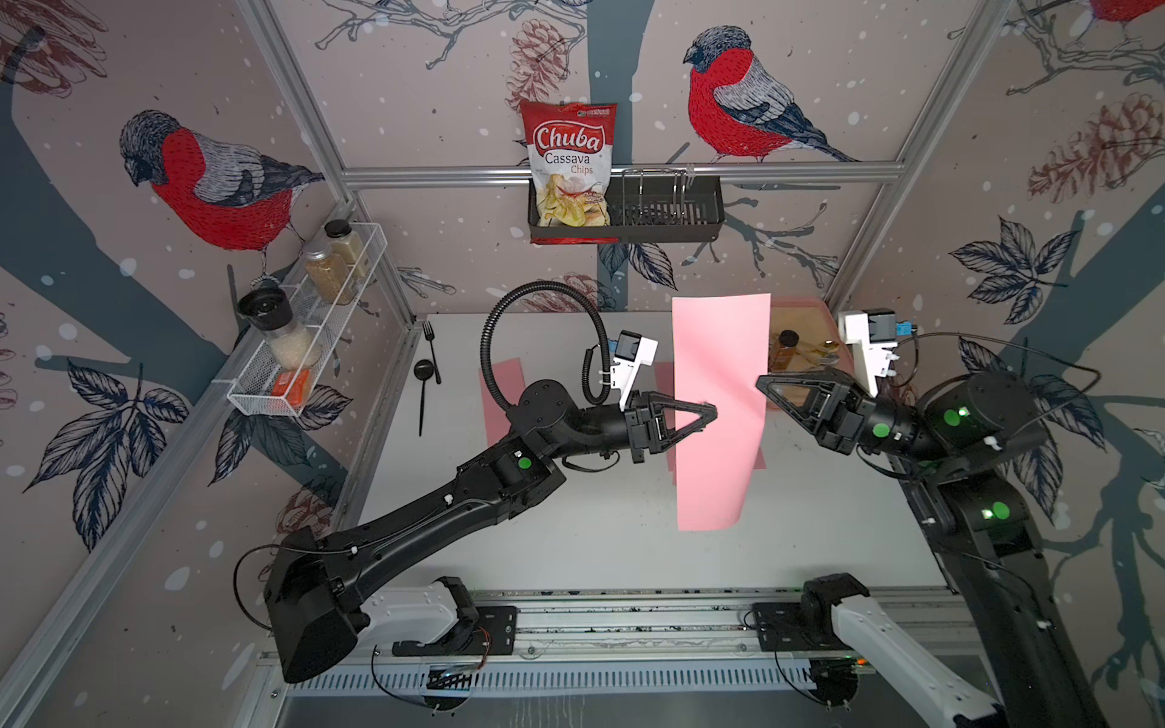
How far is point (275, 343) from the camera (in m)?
0.690
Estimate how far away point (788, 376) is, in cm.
48.6
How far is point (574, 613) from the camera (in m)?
0.774
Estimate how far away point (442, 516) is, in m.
0.463
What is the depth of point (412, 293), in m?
1.223
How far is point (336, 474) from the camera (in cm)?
95.5
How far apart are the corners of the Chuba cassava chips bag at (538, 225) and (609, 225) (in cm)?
14.4
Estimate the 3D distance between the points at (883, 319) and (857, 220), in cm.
79.7
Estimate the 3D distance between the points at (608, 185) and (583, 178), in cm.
5.9
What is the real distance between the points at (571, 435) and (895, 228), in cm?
96.8
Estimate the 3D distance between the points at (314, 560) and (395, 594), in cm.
14.0
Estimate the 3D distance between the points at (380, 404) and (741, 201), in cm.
102.0
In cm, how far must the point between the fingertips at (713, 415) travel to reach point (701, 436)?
3.0
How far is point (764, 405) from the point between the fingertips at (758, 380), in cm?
3.3
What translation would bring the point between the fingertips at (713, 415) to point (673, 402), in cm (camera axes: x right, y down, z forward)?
-4.9, -1.6, -0.7
